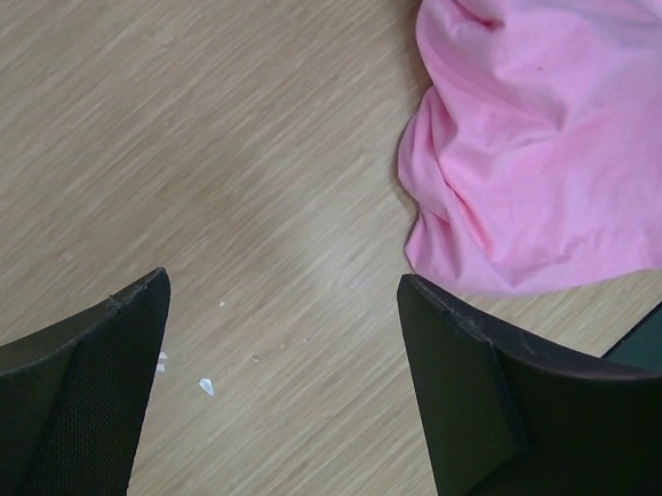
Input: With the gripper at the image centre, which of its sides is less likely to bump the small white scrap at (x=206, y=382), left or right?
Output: right
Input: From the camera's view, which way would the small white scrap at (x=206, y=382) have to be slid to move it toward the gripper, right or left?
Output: right
